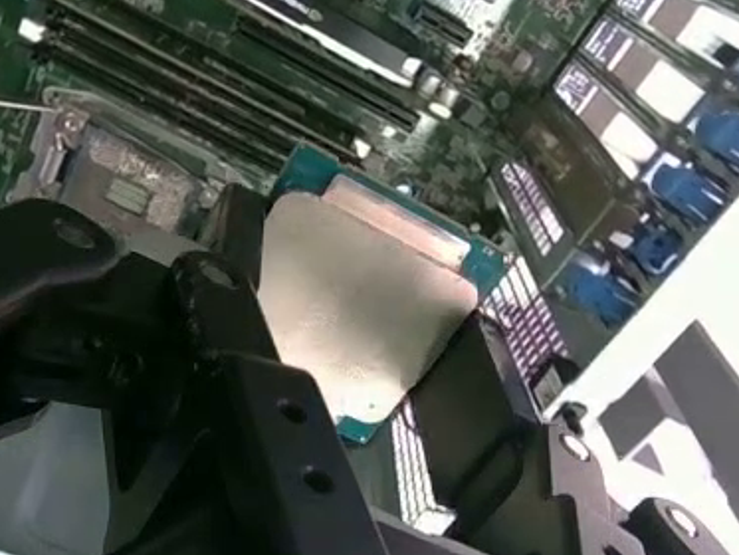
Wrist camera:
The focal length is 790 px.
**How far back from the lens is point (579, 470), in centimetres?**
The estimated depth of point (579, 470) from the camera is 11 cm.

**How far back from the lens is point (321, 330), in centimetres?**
The estimated depth of point (321, 330) from the camera is 15 cm.

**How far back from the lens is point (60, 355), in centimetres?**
The estimated depth of point (60, 355) from the camera is 10 cm.

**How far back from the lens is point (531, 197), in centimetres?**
The estimated depth of point (531, 197) from the camera is 32 cm.

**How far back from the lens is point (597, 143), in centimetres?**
The estimated depth of point (597, 143) from the camera is 30 cm.

